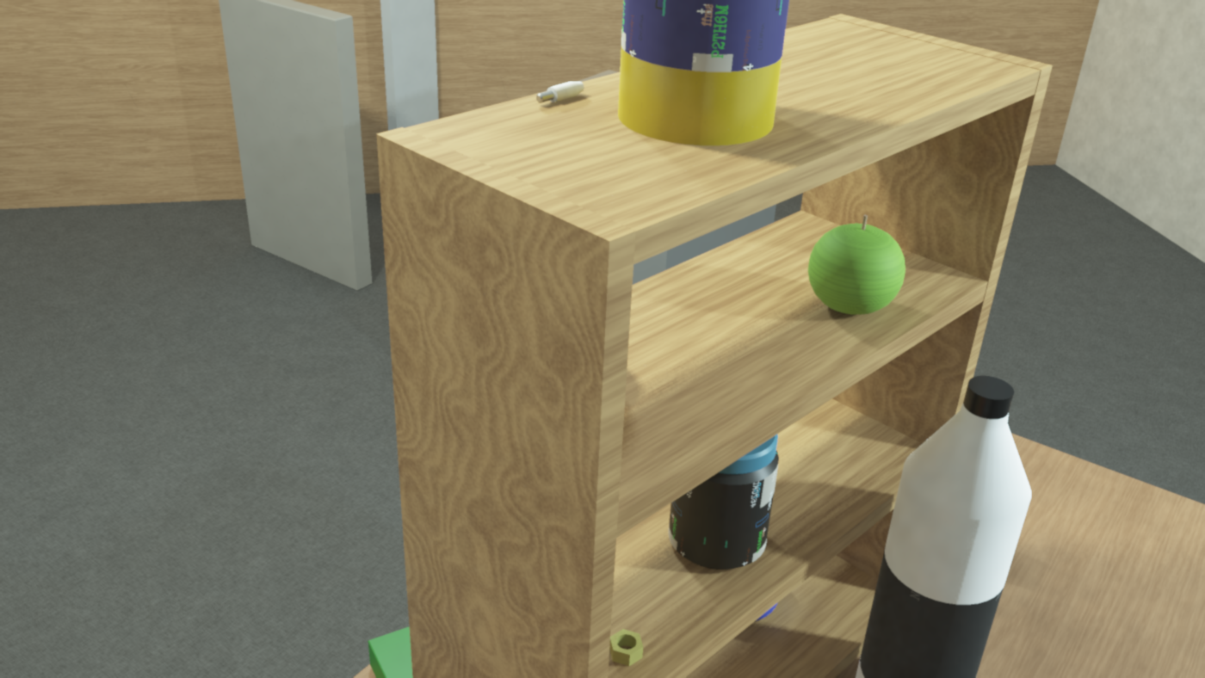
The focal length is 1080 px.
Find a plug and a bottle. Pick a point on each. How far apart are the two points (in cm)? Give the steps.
Plug: at (560, 92), depth ≈ 62.6 cm
Bottle: at (948, 544), depth ≈ 75.0 cm
Gap across the image ≈ 38.8 cm
Depth gap = 75.0 − 62.6 = 12.4 cm
Distance = √(gap across the image² + depth gap²) = √(38.8² + 12.4²) = 40.7 cm
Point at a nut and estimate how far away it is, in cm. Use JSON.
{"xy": [624, 654], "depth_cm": 67.8}
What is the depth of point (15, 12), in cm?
326.7
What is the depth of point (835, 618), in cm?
94.9
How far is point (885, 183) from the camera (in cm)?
84.6
